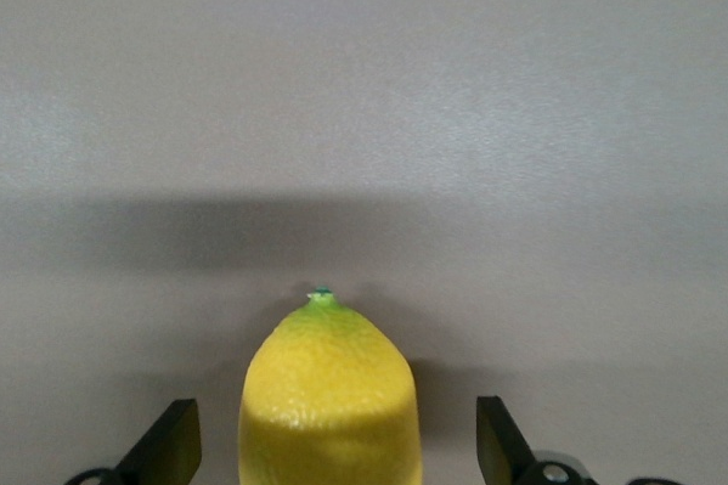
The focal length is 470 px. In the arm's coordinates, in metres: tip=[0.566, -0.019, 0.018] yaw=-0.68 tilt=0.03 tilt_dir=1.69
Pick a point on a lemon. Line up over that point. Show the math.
Lemon: at (327, 428)
Where the gripper would land: (338, 404)
Offset right in the image: about 0.000 m
Offset up in the image: about 0.011 m, after correcting for the viewing angle (in raw pixels, the point is below the landing spot)
Image right, in the arm's axes = (cos(yaw), sin(yaw)) = (cos(-0.68), sin(-0.68)) = (0.778, -0.629)
Image up, in the arm's axes = (-sin(yaw), cos(yaw)) = (0.629, 0.778)
Move = offset right * image right + offset up * image up = 0.000 * (0.778, -0.629) + 0.011 * (0.629, 0.778) = (0.007, 0.009) m
New position = tip + move = (0.566, -0.019) + (0.007, 0.009) = (0.573, -0.010) m
Length of the move = sqrt(0.007^2 + 0.009^2) = 0.011 m
Lined up to begin with (within 0.02 m)? 0.011 < 0.02, so yes
